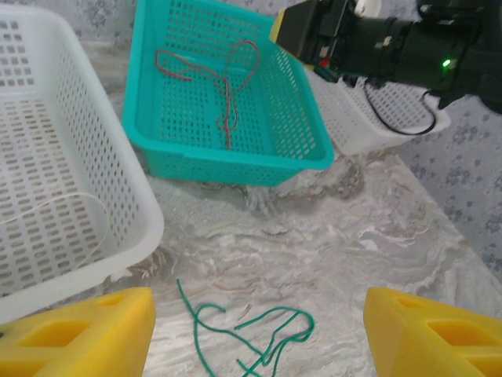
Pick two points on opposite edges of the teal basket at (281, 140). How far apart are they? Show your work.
Real size ≈ 26.2 cm
Edges: (127, 84), (314, 99)
Size in pixels = √((314 - 127)² + (99 - 84)²) = 188 px
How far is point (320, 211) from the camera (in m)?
0.489
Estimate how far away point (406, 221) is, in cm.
54.9
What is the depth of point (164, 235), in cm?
37.7
